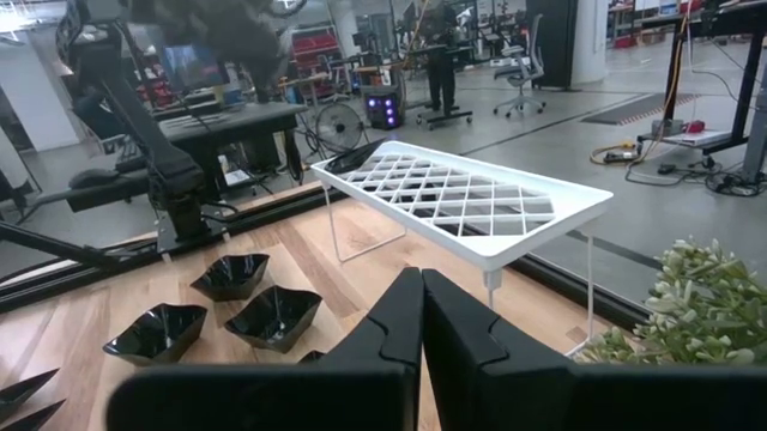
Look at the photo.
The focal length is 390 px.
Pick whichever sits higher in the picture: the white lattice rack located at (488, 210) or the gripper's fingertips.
the white lattice rack located at (488, 210)
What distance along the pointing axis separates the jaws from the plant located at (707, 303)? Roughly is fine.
approx. 1 inch
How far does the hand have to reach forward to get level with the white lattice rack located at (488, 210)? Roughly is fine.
approx. 9 inches
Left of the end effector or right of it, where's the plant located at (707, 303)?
right
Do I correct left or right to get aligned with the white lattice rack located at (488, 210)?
right
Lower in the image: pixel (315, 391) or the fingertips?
pixel (315, 391)
